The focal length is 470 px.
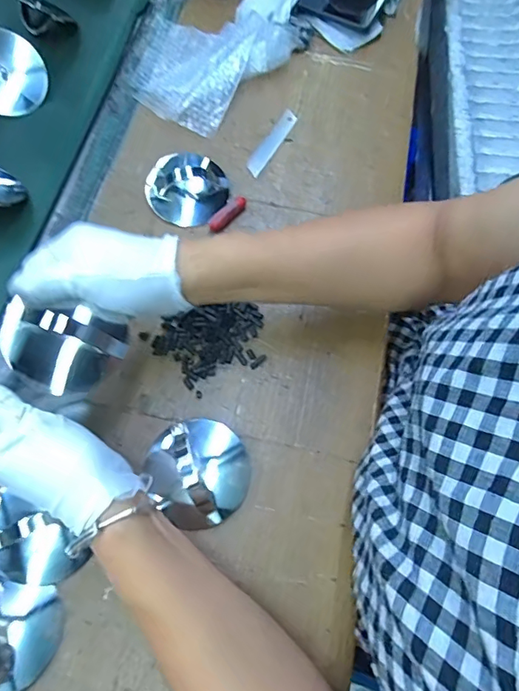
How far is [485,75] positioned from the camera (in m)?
0.708

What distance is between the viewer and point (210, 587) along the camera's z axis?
303mm

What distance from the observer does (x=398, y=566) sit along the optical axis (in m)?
0.231

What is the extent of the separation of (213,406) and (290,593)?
0.157 meters

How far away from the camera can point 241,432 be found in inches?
15.79

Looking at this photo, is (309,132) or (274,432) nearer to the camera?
(274,432)

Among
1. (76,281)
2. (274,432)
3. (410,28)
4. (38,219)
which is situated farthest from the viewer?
(410,28)

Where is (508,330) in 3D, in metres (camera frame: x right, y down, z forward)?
(0.112, -0.007, 0.211)

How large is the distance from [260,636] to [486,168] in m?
0.631

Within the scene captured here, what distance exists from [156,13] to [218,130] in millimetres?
210

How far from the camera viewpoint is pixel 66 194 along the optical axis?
1.561ft

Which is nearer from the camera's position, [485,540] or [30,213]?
[485,540]

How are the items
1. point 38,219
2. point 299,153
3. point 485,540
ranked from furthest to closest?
point 299,153 > point 38,219 > point 485,540

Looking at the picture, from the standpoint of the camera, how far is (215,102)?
51.6 centimetres

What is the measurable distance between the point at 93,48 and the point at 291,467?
56.2 cm

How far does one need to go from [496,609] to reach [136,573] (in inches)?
7.75

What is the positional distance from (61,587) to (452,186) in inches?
24.38

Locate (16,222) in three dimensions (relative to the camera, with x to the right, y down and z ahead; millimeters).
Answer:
(-248, -125, 468)

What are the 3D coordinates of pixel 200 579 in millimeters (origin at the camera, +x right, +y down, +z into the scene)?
(-37, 148, 299)

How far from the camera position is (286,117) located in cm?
53.1

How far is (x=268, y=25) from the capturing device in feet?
1.712

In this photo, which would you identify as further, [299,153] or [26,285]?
[299,153]

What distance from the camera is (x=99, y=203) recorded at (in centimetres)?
47.8
